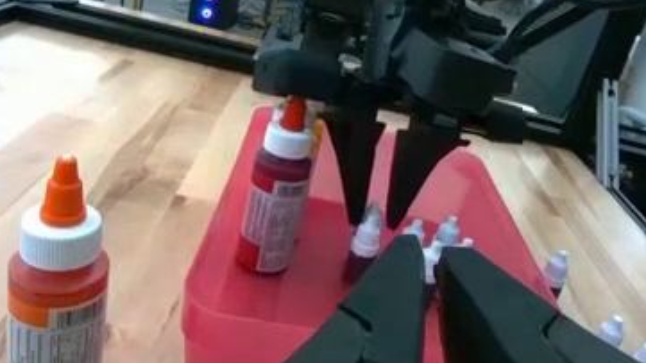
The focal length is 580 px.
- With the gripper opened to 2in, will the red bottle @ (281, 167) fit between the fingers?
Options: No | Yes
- Yes
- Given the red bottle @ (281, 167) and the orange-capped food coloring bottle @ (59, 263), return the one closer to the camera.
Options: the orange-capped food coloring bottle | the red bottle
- the orange-capped food coloring bottle
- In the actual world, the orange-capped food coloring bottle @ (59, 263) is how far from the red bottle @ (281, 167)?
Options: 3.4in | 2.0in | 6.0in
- 6.0in
